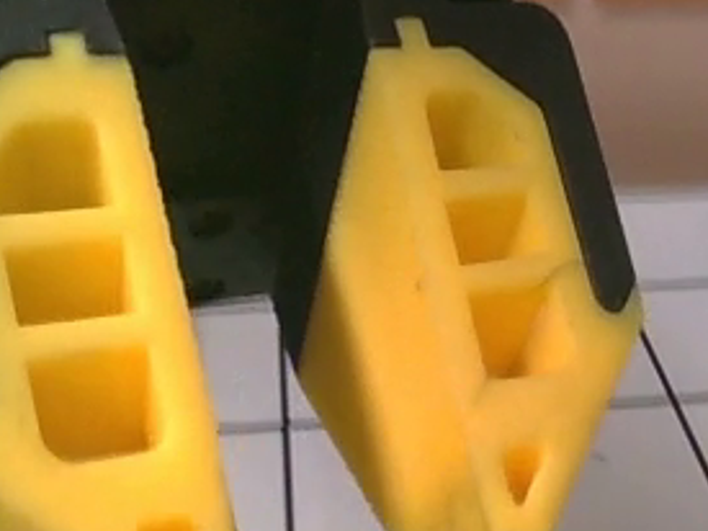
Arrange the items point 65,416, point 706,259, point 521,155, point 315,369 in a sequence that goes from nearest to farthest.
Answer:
1. point 65,416
2. point 521,155
3. point 315,369
4. point 706,259

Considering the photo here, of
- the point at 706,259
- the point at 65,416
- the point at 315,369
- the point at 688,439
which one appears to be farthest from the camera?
the point at 706,259

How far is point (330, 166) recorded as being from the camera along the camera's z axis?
5.18 inches

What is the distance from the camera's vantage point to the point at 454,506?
0.337 feet

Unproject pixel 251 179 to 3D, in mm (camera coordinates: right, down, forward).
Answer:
(-15, -12, 150)

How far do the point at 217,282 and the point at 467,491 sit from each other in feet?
0.233

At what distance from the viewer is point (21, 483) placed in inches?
3.34

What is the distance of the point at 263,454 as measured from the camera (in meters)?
0.486

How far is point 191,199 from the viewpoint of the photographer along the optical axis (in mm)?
149

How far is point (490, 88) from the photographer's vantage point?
11.7 centimetres

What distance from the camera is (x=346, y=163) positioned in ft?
0.414

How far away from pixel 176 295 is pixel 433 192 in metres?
0.030

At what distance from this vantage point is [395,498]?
118mm

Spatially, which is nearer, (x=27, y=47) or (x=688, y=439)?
(x=27, y=47)

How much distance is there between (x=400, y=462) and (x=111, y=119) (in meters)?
0.049

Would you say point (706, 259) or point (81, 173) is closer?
point (81, 173)

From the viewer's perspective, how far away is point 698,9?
0.701 metres

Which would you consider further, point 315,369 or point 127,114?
point 315,369

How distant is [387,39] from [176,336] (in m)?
0.044

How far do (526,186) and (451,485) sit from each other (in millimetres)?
34

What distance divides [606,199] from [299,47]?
0.047 meters

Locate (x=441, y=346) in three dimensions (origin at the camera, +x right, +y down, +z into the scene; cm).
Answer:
(0.9, 0.8, 10.4)

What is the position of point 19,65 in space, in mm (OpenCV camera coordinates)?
(-32, -19, 101)
